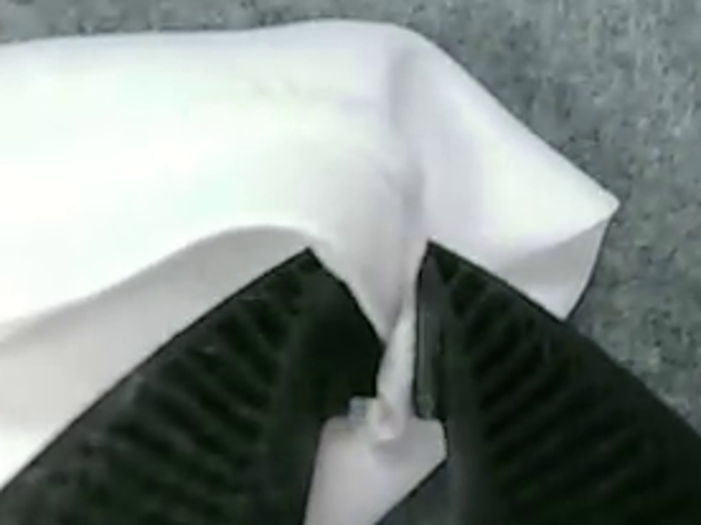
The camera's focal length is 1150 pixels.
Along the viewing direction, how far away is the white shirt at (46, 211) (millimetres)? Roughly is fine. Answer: Approximately 133 mm.
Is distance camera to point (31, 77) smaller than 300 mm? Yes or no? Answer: Yes.
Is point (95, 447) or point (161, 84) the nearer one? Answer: Point (95, 447).
